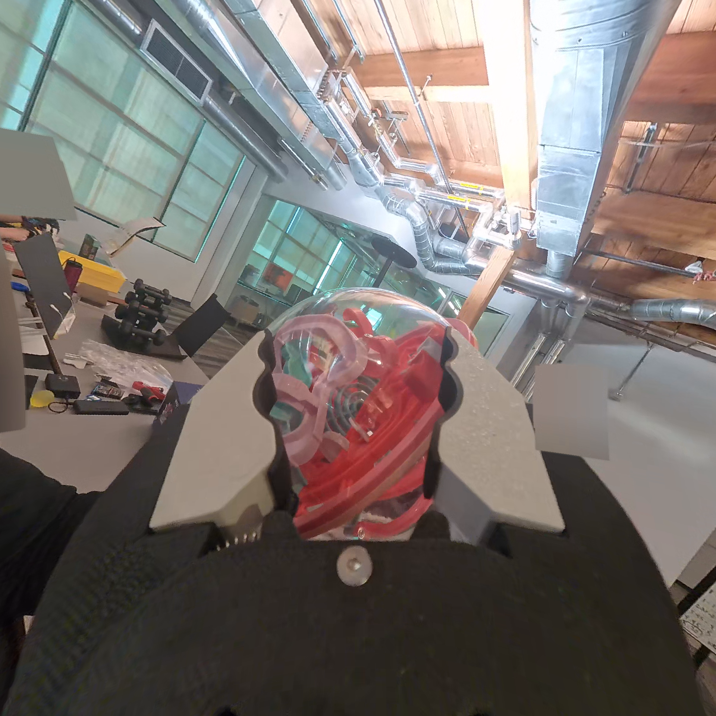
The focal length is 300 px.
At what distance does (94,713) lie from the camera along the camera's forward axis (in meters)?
0.04

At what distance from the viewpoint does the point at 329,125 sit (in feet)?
9.82

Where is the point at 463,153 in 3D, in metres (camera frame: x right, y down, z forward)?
(1.164, -2.263, 3.318)

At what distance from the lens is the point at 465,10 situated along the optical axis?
2.03 meters

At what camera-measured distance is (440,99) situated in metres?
2.41

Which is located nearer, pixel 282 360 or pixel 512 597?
pixel 512 597

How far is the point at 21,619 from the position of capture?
17.47 inches

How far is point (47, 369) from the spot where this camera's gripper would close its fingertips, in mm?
1331

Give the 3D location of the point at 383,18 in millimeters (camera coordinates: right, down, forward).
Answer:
(162, -2124, 1879)

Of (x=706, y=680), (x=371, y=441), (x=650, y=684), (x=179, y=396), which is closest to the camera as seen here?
(x=650, y=684)

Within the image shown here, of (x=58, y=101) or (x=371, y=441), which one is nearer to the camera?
(x=371, y=441)

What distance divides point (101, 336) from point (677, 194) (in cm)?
412.3

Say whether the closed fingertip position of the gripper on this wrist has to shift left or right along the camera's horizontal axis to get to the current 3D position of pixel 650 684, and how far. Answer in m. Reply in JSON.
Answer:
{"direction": "right", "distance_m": 0.040}

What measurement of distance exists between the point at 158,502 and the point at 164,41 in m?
5.10

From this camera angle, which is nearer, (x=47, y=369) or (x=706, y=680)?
(x=47, y=369)

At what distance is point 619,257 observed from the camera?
103.67 inches

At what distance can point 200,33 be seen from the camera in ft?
8.26

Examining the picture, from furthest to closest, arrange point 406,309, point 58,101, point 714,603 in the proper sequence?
point 58,101
point 714,603
point 406,309

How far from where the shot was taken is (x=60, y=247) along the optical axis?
2141mm

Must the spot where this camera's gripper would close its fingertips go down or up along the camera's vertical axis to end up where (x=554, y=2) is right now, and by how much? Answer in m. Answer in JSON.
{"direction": "up", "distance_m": 1.222}

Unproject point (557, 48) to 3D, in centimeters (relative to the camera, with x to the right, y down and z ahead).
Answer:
(77.4, -120.2, 116.7)

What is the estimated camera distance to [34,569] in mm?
331

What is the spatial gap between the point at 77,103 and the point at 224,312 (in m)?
4.17

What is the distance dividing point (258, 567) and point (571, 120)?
2.06 m

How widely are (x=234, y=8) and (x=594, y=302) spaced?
13.582ft

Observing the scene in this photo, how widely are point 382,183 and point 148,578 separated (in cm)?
405.0

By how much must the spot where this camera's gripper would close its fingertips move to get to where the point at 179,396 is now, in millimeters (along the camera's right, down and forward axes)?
(-538, 130, 752)
